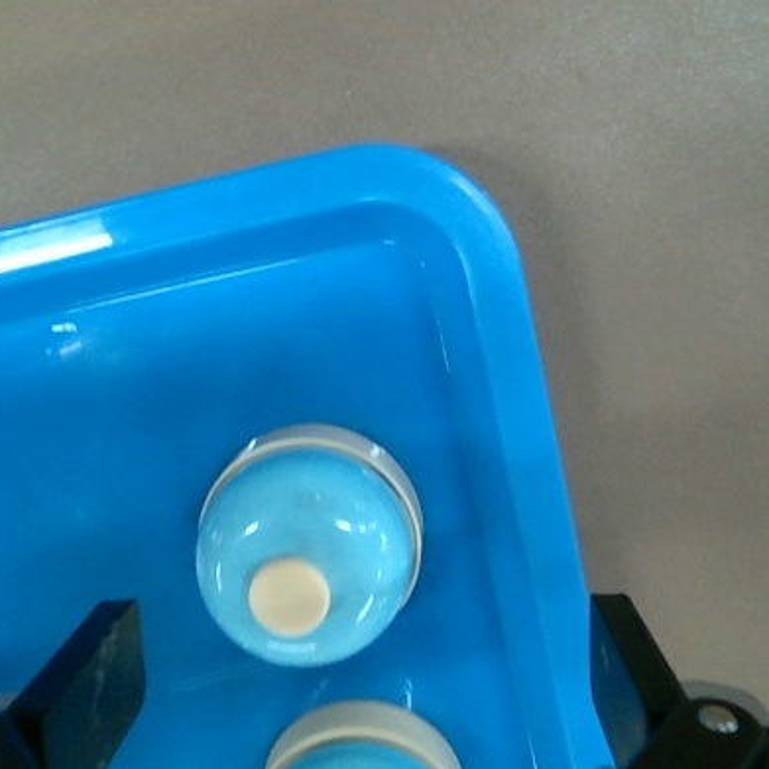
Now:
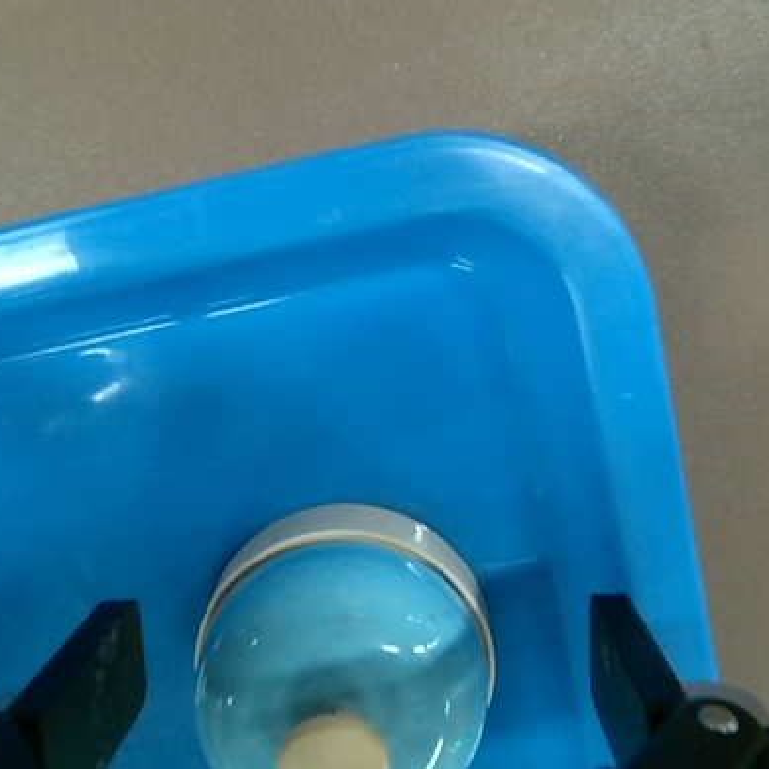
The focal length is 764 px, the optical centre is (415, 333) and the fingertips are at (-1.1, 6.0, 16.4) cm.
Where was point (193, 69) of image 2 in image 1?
[199, 98]
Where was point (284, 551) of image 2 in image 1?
[263, 454]
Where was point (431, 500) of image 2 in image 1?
[379, 423]
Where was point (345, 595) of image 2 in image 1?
[307, 481]
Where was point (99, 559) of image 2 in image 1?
[116, 479]
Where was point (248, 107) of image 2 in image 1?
[239, 125]
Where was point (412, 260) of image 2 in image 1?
[359, 240]
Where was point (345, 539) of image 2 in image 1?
[309, 445]
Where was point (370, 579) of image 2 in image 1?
[327, 473]
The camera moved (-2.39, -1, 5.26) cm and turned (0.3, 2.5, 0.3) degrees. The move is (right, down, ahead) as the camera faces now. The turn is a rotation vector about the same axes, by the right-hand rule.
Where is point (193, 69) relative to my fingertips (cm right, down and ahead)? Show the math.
In image 1: (199, 98)
Lens distortion: small
Without the rotation = (199, 98) rotated by (-0.3, -2.5, -0.3) degrees = (162, 100)
Parallax in x = 162 - 193 = -31 px
Pixels from centre = 162 - 415 = -253 px
Depth = (focal length * move right - pixels from centre * move ahead) / parallax = (764 * (-2.39) - (-253) * 5.26) / (-31) = (-1825.96 - (-1330.78)) / (-31) = -495.18 / (-31) = 16.0 cm
Right of the camera = (x - centre x) * depth / focal length = (193 - 415) * 16.0 / 764 = -4.6 cm
Down from the camera = (y - centre y) * depth / focal length = (69 - 333) * 16.0 / 764 = -5.5 cm
From the fingertips = (right, down, depth) - fingertips = (-4.6, -5.5, 16.0) - (-1.1, 6.0, 16.4) = (-3.5, -11.5, -0.4) cm
Between the fingers? no
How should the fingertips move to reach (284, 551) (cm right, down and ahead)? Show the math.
In image 1: (263, 454)
Lens distortion: small
Without the rotation = (263, 454) rotated by (-0.3, -2.5, -0.3) degrees = (229, 460)
Parallax in y = 460 - 551 = -91 px
Pixels from centre = 460 - 333 = 127 px
Depth = (focal length * move down - pixels from centre * move ahead) / parallax = (764 * (-1) - 127 * 5.26) / (-91) = (-764 - 668.02) / (-91) = -1432.02 / (-91) = 15.7 cm
Right of the camera = (x - centre x) * depth / focal length = (284 - 415) * 15.7 / 764 = -2.7 cm
Down from the camera = (y - centre y) * depth / focal length = (551 - 333) * 15.7 / 764 = 4.5 cm
From the fingertips = (right, down, depth) - fingertips = (-2.7, 4.5, 15.7) - (-1.1, 6.0, 16.4) = (-1.6, -1.5, -0.7) cm
Between the fingers? maybe
